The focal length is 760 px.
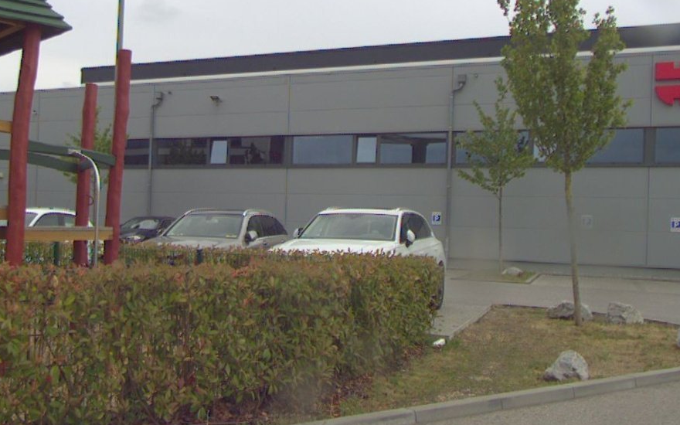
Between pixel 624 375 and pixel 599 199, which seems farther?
pixel 599 199

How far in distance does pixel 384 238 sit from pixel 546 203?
53.0 ft

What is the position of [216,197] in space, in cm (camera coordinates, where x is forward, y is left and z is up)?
(2975, 493, 58)

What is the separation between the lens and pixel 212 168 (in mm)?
29845

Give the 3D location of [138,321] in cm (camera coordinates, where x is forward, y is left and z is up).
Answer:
(466, 127, -67)

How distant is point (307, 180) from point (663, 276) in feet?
39.3

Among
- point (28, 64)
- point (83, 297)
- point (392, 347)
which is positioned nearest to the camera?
point (83, 297)

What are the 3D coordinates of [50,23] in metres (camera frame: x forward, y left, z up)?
(7.28, 2.90, 1.82)

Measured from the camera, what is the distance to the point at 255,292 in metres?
5.86

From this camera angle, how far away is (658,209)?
2538cm

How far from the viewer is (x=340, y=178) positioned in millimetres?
28315

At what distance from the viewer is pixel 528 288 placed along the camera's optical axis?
17335mm

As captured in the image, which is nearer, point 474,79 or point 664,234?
point 664,234

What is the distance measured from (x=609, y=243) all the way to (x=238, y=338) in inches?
879

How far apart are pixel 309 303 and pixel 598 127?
24.9ft

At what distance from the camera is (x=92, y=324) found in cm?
441

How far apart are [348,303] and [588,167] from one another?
20.9m

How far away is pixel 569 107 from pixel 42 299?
8984 millimetres

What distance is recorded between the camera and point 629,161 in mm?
25685

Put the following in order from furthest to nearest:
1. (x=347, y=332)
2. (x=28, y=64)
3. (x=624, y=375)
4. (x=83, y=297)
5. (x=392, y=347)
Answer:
(x=392, y=347), (x=624, y=375), (x=28, y=64), (x=347, y=332), (x=83, y=297)

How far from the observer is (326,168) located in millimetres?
28461

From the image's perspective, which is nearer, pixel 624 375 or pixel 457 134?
pixel 624 375

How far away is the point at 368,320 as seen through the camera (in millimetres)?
6865
